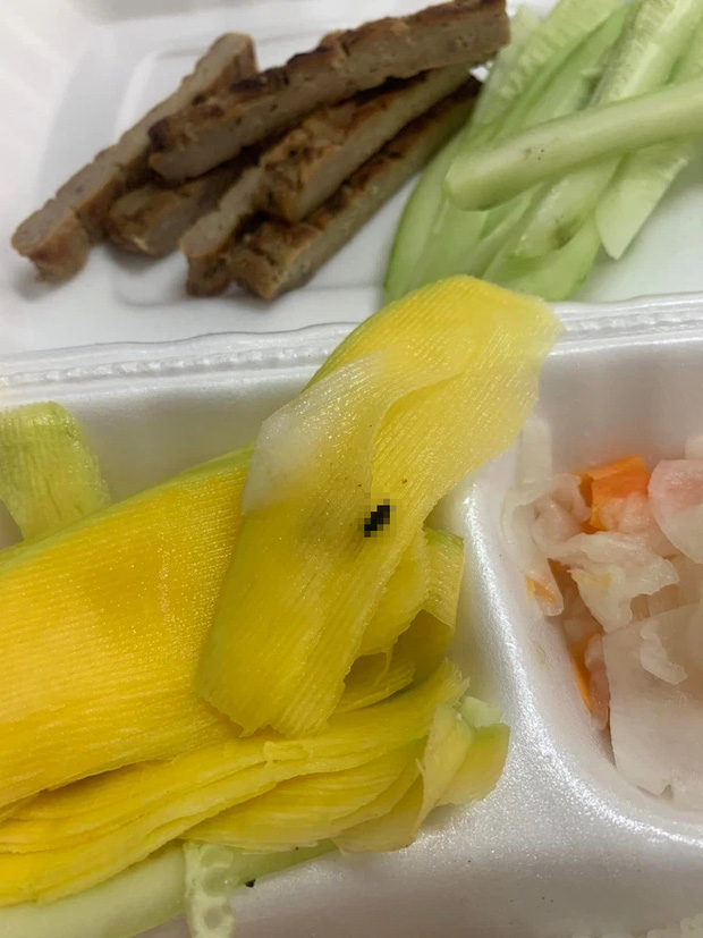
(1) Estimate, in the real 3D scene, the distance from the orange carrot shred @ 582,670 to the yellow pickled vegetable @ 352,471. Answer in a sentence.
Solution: It's about 6.0 cm.
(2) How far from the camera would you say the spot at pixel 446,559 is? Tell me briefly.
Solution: Roughly 16.7 cm.
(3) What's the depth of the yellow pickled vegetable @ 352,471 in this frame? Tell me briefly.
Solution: About 15.8 cm from the camera.
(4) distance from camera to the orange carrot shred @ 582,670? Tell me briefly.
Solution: Approximately 19.0 cm.
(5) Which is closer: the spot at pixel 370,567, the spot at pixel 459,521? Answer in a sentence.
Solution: The spot at pixel 370,567 is nearer.
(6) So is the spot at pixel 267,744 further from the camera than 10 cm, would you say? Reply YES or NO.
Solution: YES
